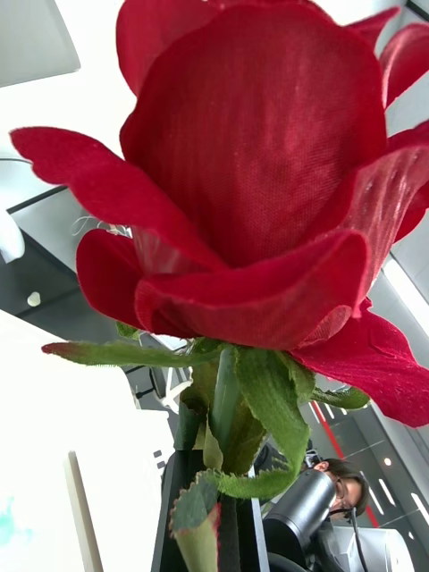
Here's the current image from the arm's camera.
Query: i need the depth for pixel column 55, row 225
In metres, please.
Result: 2.47
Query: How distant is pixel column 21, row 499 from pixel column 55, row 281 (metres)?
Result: 2.40
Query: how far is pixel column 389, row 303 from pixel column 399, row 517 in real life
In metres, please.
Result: 2.78
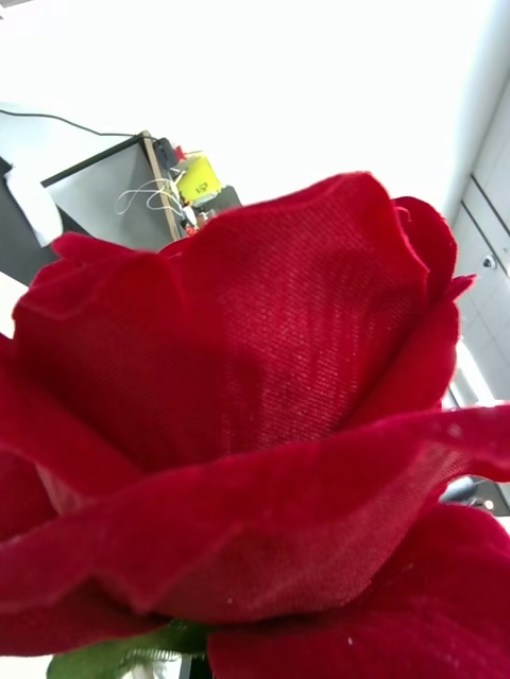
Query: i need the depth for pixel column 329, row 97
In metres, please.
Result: 2.27
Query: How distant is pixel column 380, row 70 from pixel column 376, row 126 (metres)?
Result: 0.38
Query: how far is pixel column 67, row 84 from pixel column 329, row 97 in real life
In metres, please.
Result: 1.34
